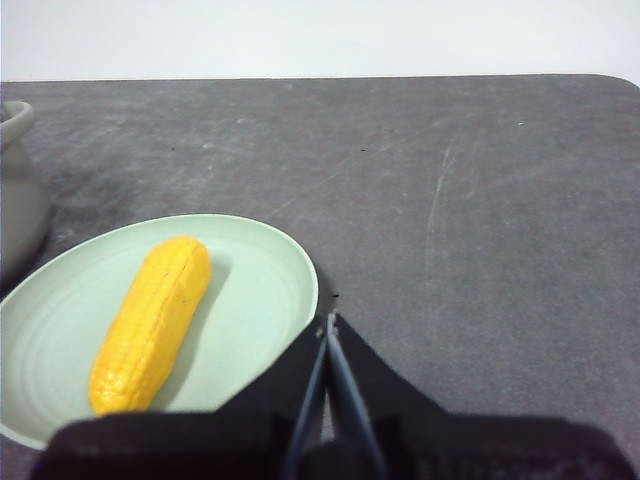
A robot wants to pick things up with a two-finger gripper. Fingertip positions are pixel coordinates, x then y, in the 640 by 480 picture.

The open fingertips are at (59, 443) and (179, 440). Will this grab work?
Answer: No

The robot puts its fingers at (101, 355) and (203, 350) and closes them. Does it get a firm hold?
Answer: Yes

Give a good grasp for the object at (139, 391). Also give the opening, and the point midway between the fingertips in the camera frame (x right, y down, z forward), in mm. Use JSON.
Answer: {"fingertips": [[102, 339], [227, 307]], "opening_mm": 76, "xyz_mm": [-102, 53, 285]}

